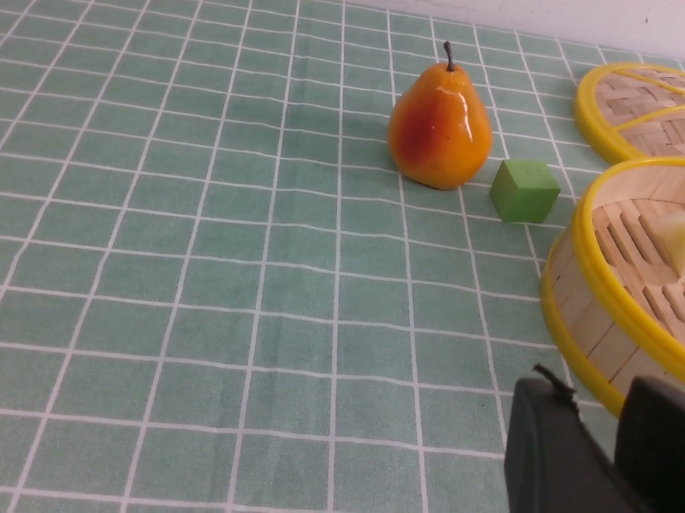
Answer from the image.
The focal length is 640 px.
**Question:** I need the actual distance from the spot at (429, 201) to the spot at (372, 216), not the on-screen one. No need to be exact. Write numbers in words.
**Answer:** five centimetres

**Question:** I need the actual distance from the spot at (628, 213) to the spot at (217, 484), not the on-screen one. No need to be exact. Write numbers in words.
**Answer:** thirty-four centimetres

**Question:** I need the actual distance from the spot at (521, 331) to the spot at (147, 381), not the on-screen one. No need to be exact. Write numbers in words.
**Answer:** twenty-three centimetres

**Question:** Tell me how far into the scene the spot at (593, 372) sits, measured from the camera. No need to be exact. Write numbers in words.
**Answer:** thirty-eight centimetres

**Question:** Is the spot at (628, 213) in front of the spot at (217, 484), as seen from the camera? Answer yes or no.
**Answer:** no

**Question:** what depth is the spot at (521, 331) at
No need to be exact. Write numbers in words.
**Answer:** forty-one centimetres

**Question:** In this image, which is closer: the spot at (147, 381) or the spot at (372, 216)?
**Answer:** the spot at (147, 381)

